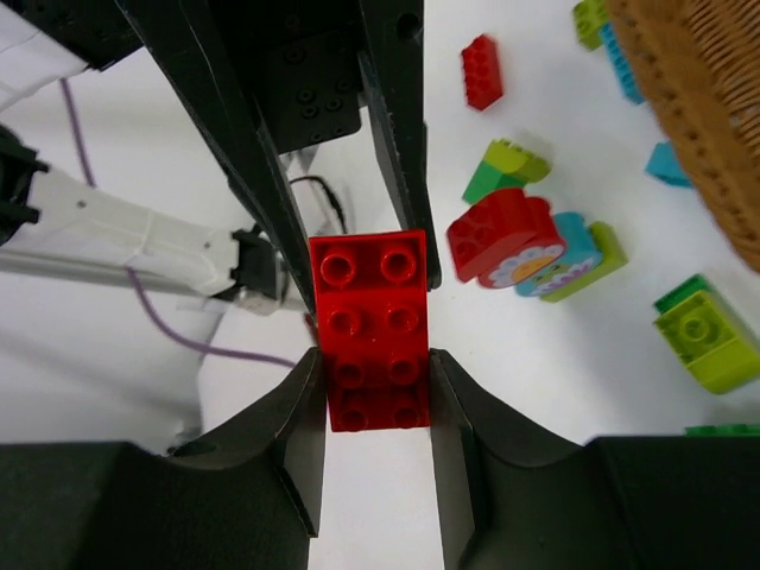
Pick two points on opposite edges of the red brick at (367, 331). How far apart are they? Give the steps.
Actual size ≈ 3.1 cm
Opposite edges: (318, 335), (426, 328)
Size in the image = √((426 - 318)² + (335 - 328)²) = 108 px
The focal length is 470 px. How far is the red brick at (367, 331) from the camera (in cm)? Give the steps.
Distance = focal length · actual size / size in the image = 470 · 3.1 / 108 = 13.5 cm
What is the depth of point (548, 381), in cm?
35.6
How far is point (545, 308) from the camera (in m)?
0.366
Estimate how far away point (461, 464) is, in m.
0.085
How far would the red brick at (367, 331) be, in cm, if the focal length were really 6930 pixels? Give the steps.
Distance = focal length · actual size / size in the image = 6930 · 3.1 / 108 = 198.9 cm
